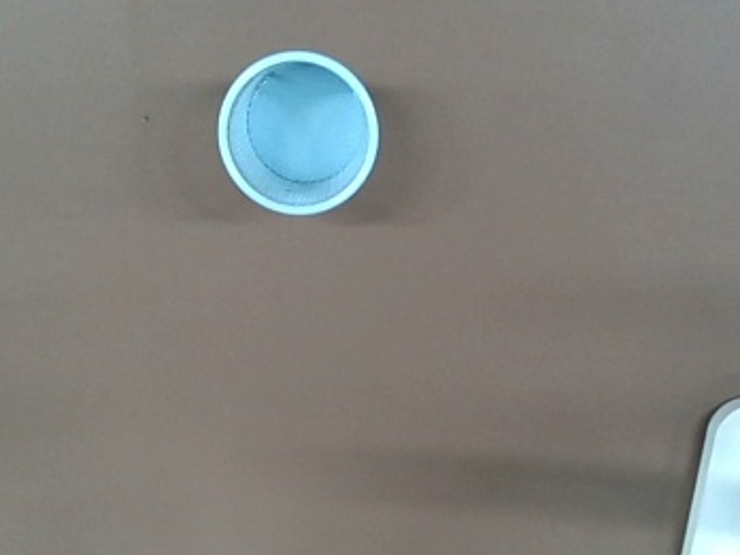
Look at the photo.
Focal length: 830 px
the camera and the surface at (266, 375) less than 200 mm apart? Answer yes or no.
Answer:
No
Checking: how far is the surface at (385, 66) from my camera right now?
Answer:
Roughly 554 mm
Let me check the distance from the surface at (266, 375) to the surface at (558, 194).
Answer:
Roughly 244 mm
